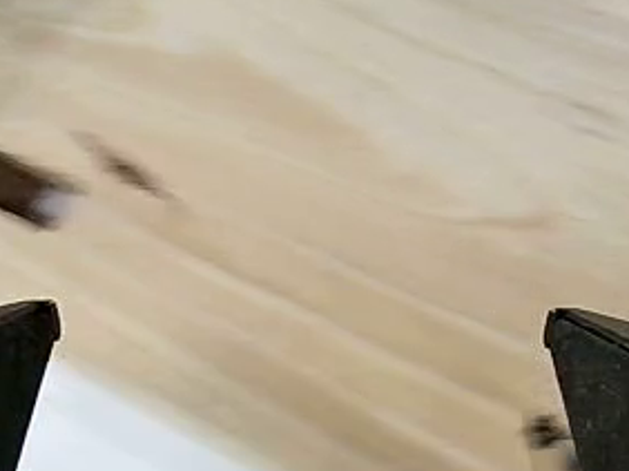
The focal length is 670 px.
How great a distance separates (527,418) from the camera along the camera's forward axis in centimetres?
11.5

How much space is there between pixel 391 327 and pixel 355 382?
0.01 meters

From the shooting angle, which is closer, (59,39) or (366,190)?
(366,190)

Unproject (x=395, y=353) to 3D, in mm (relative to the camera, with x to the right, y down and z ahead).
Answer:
(15, 22, 124)

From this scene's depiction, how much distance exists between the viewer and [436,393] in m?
0.12

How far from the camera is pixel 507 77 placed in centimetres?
14.9

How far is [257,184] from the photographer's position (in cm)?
14.7

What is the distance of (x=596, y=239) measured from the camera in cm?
12.8

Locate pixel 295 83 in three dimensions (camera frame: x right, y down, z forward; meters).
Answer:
(-0.004, -0.035, 0.158)

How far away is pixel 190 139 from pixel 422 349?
0.07m

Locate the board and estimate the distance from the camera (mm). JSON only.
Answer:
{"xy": [496, 130], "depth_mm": 143}

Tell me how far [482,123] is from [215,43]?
0.224 ft

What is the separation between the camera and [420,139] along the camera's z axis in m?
0.14

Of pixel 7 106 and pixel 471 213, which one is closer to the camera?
pixel 471 213

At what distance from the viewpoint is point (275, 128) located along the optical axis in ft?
0.50

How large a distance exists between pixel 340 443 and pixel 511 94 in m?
0.08

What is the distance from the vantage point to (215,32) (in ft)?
0.56
